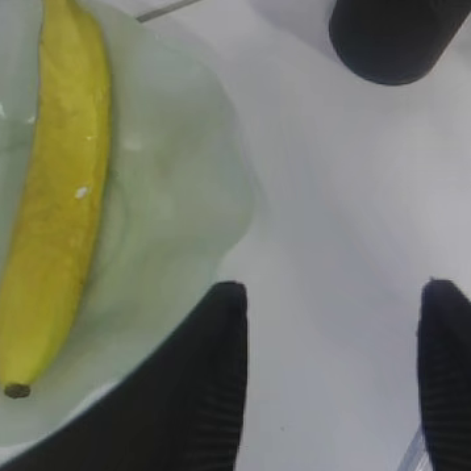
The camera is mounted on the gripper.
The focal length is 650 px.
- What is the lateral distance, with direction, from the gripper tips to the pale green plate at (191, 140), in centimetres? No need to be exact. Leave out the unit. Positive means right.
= -8
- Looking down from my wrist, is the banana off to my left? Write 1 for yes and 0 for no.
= 1
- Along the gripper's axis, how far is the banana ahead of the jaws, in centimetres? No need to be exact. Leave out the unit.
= 19
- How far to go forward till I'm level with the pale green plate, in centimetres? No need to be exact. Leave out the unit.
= 23
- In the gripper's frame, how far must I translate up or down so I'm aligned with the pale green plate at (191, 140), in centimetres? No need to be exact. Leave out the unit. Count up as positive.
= -5
